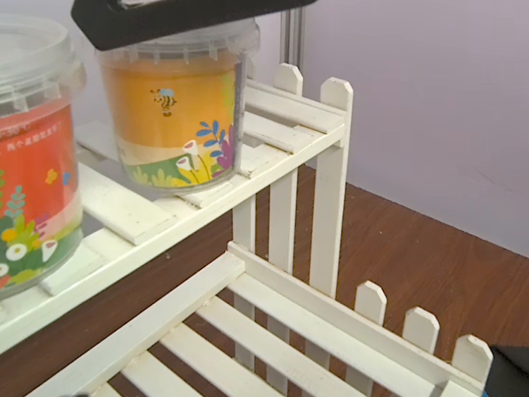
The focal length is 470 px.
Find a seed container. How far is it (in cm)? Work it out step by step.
Location: (175, 125)
Edge pixels: (112, 127), (240, 100)
Span in pixels = sqrt((240 - 112)^2 + (127 - 100)^2) = 131 px
True span: about 5.1 cm
Distance = focal length * true span / span in pixels = 470 * 5.1 / 131 = 18.3 cm
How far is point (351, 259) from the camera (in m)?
0.606
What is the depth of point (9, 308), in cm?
14.3
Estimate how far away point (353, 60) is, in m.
0.750
